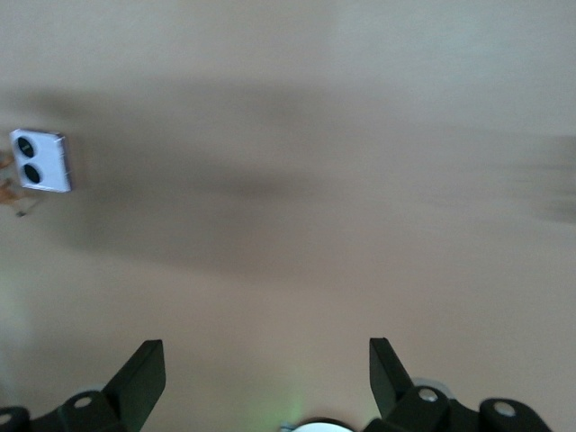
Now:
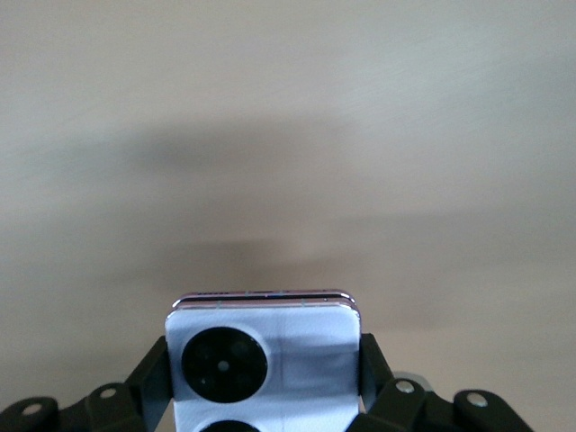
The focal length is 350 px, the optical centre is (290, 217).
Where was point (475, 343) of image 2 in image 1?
[388, 145]
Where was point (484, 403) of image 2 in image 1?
on the gripper
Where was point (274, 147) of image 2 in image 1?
out of view
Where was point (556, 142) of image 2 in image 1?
[463, 13]
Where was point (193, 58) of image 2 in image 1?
out of view
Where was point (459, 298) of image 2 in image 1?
[384, 110]
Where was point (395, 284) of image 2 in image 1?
[347, 91]
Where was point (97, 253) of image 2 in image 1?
[178, 29]
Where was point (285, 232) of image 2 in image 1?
[289, 39]
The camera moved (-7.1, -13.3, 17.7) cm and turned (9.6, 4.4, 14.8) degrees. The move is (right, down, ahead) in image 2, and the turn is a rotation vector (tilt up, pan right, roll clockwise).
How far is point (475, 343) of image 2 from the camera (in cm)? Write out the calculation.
In image 1: (388, 145)
Lens distortion: small
Without the rotation = (388, 145) rotated by (-9.6, -4.4, -14.8) degrees = (345, 187)
Disparity in y = 187 - 343 = -156 px
Pixels from centre = 187 - 217 = -30 px
Depth = (focal length * move down - pixels from centre * move ahead) / disparity = (350 * (-13.3) - (-30) * 17.7) / (-156) = (-4655 - (-531)) / (-156) = -4124 / (-156) = 26.4 cm
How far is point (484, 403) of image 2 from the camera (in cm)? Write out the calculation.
In image 1: it moves with the camera, so can't triangulate
Depth ≈ 9.6 cm
